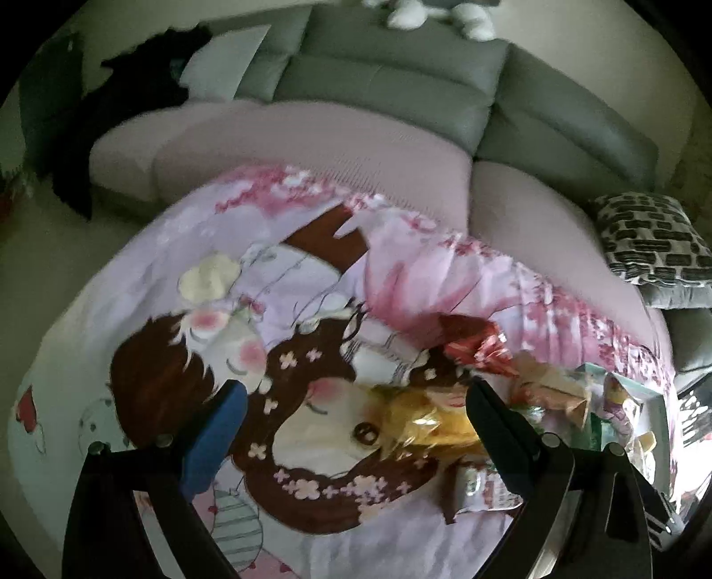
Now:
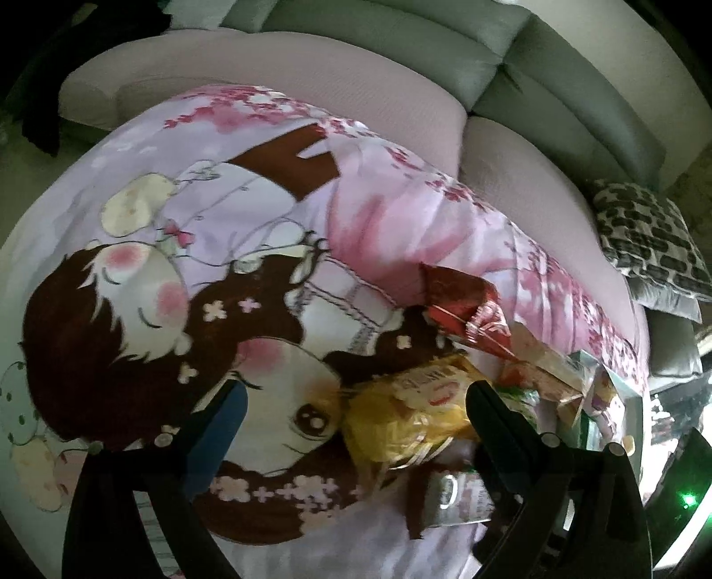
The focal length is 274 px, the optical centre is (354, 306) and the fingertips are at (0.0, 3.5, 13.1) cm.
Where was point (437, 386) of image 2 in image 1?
[452, 397]
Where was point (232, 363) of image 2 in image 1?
[305, 397]
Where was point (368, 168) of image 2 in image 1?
[390, 238]
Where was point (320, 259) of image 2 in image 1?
[362, 319]
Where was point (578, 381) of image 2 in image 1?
[580, 389]
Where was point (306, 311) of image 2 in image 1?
[356, 357]
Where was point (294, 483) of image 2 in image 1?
[354, 482]
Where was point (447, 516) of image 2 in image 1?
[474, 502]
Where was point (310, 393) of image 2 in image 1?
[363, 414]
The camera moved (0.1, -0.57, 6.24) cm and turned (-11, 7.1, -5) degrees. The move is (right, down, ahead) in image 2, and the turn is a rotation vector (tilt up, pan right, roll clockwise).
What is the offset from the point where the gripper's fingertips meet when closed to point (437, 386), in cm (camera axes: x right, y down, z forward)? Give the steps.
Same point in image 1: (452, 397)
Lens distortion: too large to triangulate
Depth by eye ≈ 13.0 cm
Right of the camera ≈ 4.2 cm
Down from the camera ≈ 4.0 cm
Offset = (right, down, depth) − fingertips = (4.2, 4.0, 13.0) − (0.0, 3.5, 13.1) = (4.2, 0.5, -0.1) cm
Would closing now pinch that exact spot? maybe
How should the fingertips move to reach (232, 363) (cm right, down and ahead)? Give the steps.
Same point in image 1: (305, 397)
Lens distortion: too large to triangulate
Depth by eye ≈ 14.0 cm
Right of the camera ≈ -6.8 cm
Down from the camera ≈ 3.2 cm
Offset = (right, down, depth) − fingertips = (-6.8, 3.2, 14.0) − (0.0, 3.5, 13.1) = (-6.8, -0.3, 0.9) cm
Would closing now pinch that exact spot? no
